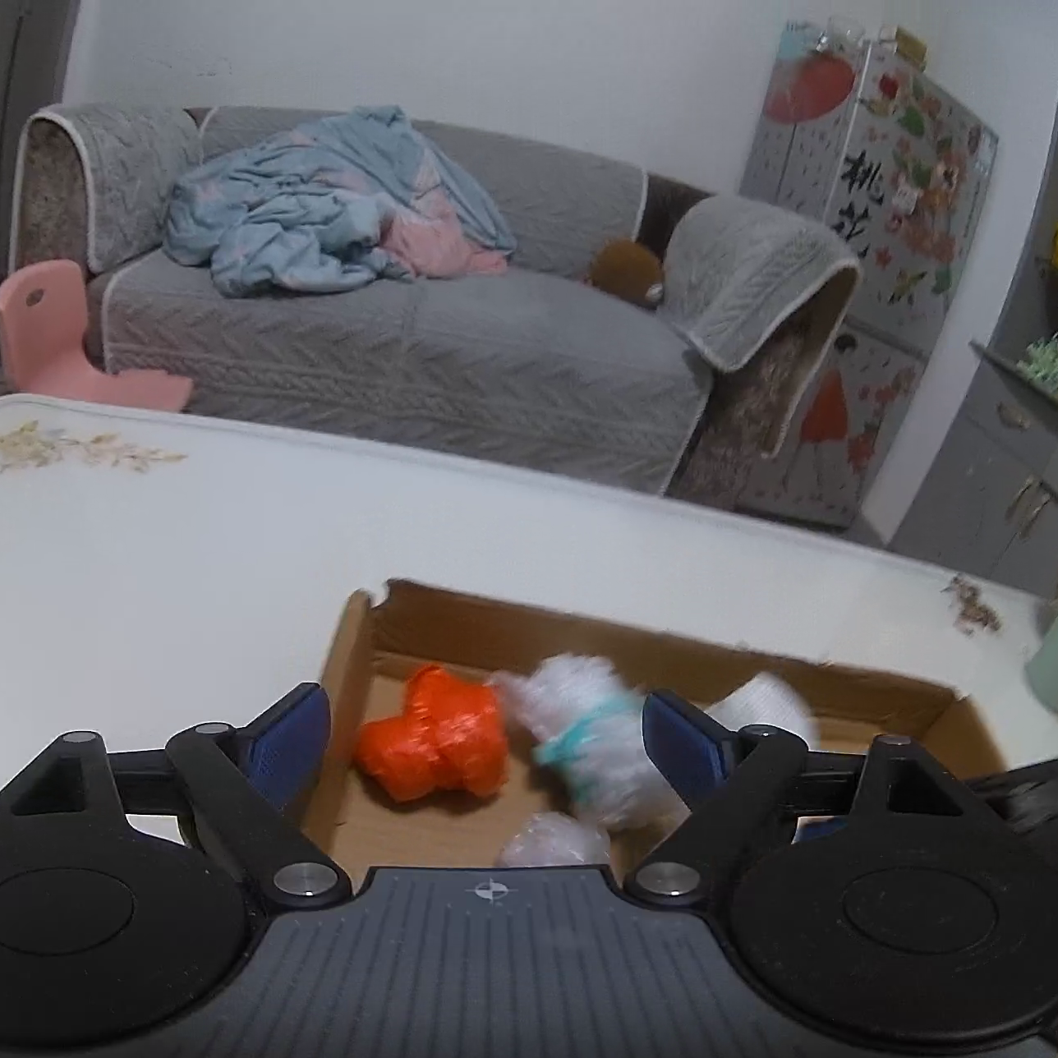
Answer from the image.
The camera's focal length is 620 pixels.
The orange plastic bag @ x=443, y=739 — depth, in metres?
0.201 m
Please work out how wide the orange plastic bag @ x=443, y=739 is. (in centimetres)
5.1 cm
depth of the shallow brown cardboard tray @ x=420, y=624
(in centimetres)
24.3 cm
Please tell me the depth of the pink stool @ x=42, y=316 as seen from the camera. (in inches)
28.5 in
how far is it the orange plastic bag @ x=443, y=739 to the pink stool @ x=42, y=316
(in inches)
38.4 in
